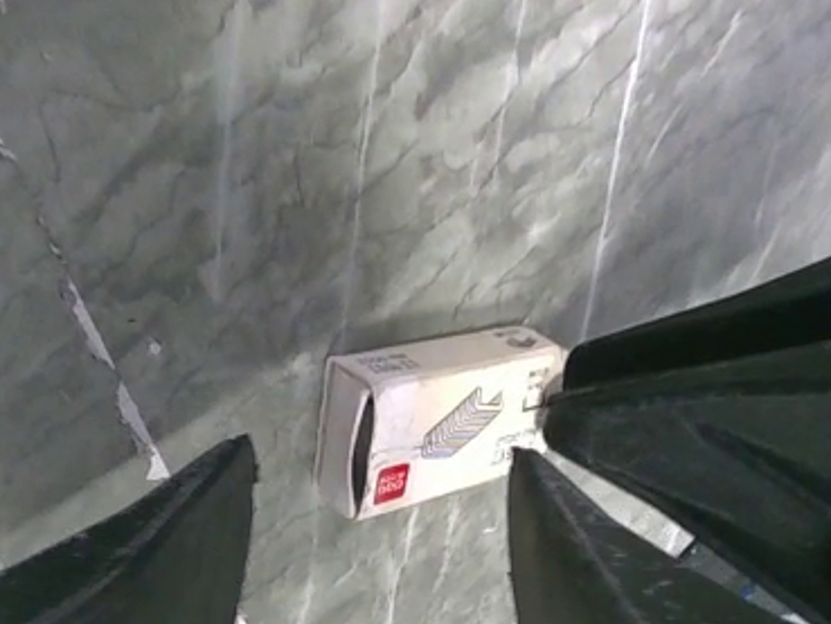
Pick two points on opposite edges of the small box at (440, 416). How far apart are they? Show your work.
True size: about 3.3 cm
Opposite edges: (427, 340), (453, 489)
Size in the image = sqrt((453 - 427)^2 + (489 - 340)^2) = 151 px
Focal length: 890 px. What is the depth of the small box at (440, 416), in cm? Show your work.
Depth = focal length * true size / size in the image = 890 * 3.3 / 151 = 19.5 cm
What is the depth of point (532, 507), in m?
0.114
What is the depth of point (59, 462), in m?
0.148
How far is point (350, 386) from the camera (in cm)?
17.3
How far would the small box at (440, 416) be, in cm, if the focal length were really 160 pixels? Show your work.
Depth = focal length * true size / size in the image = 160 * 3.3 / 151 = 3.5 cm
